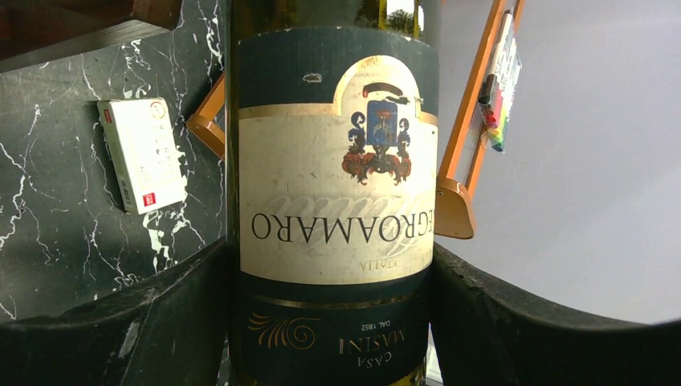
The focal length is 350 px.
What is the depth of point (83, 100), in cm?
32.2
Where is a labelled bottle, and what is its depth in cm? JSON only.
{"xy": [337, 193], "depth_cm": 9.2}
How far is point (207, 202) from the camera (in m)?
0.451
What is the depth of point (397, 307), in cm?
10.0
